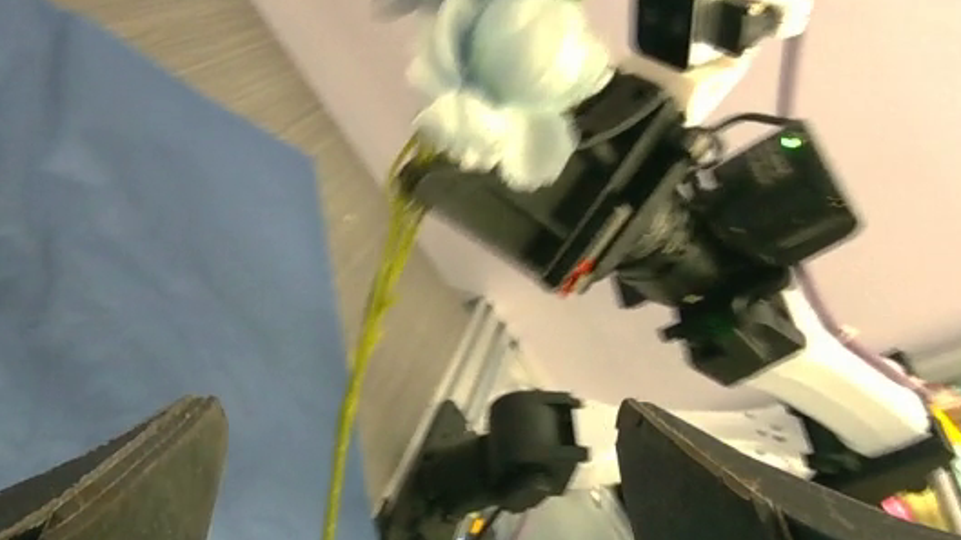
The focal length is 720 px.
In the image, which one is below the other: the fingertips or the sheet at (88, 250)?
the fingertips
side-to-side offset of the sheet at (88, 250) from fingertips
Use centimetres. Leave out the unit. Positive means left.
+21.8
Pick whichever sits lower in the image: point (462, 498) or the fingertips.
point (462, 498)
